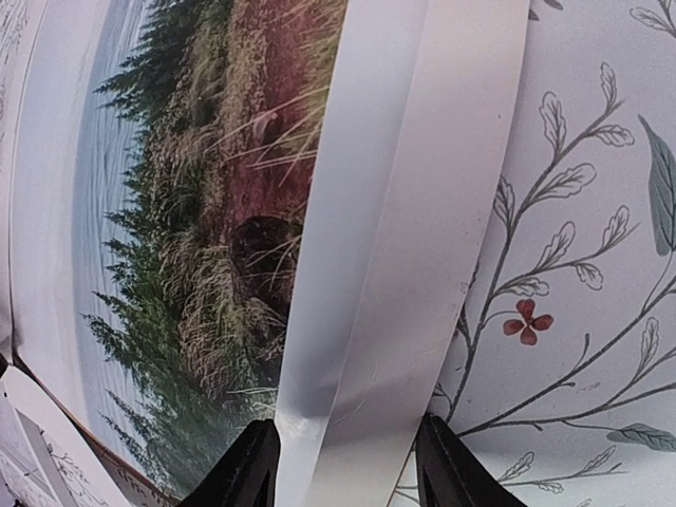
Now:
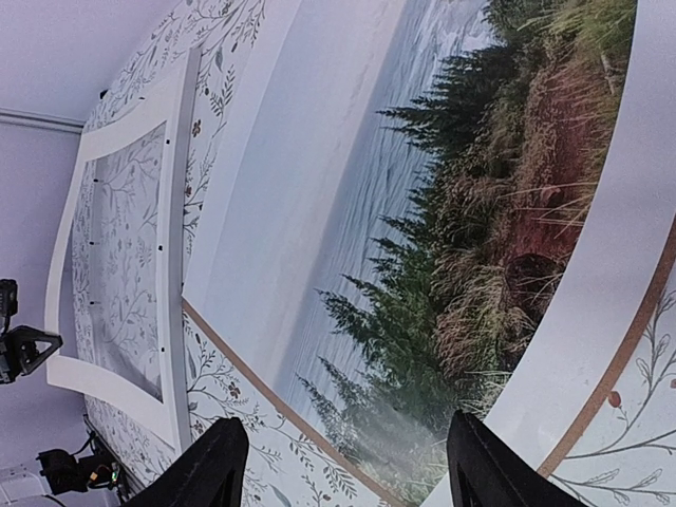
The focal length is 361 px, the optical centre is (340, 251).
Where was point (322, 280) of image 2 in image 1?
[82, 302]
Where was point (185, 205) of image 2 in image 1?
out of view
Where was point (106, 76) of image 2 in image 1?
out of view
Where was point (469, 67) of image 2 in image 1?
[173, 2]
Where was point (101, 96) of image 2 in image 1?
out of view
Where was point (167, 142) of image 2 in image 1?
out of view
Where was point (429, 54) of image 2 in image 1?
[138, 5]
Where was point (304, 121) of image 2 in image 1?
[47, 126]
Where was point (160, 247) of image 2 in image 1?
out of view
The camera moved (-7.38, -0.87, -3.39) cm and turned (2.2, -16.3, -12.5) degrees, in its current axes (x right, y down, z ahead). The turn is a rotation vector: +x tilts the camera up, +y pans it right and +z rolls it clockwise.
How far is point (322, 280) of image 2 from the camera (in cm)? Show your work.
In image 1: (82, 302)
Lens distortion: too large to triangulate
Estimated depth ≈ 20.7 cm
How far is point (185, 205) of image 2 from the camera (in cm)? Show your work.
In image 1: out of view, so can't triangulate
Estimated depth ≈ 31.5 cm
